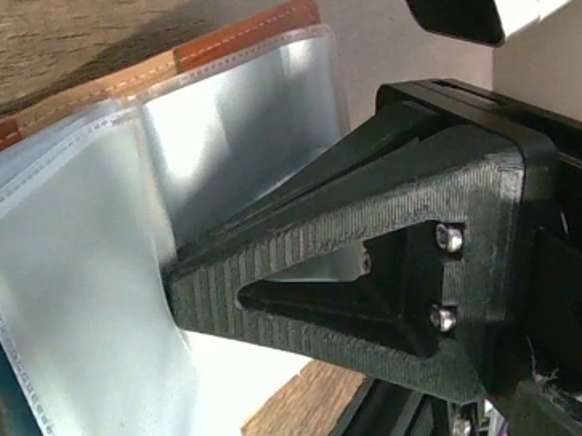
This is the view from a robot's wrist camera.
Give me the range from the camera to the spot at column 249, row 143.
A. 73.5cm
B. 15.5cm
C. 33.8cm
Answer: B
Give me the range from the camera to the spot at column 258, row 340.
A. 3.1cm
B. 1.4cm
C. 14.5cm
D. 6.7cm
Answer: C
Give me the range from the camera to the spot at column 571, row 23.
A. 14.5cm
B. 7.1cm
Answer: A
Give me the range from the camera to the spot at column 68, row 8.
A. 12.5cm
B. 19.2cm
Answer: A
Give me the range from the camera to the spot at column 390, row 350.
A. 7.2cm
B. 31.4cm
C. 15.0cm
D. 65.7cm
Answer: C
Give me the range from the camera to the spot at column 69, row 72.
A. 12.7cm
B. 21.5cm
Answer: A
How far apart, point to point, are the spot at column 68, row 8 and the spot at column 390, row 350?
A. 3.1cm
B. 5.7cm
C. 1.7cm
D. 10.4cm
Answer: D
